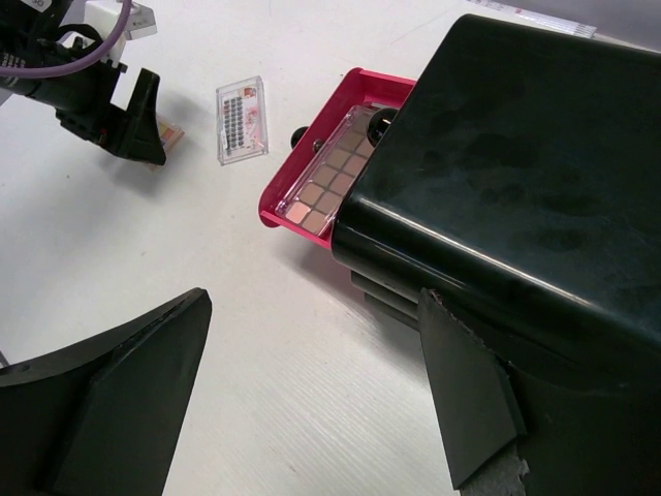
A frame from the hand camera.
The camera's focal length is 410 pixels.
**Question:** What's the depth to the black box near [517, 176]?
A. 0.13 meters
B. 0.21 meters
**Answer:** B. 0.21 meters

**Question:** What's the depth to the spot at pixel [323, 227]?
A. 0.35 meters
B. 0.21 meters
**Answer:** A. 0.35 meters

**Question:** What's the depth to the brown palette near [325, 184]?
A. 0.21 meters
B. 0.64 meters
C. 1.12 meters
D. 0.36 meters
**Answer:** D. 0.36 meters

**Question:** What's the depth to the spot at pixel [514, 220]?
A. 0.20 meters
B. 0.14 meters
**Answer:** A. 0.20 meters

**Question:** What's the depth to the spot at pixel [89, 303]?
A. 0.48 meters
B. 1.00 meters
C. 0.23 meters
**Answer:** A. 0.48 meters

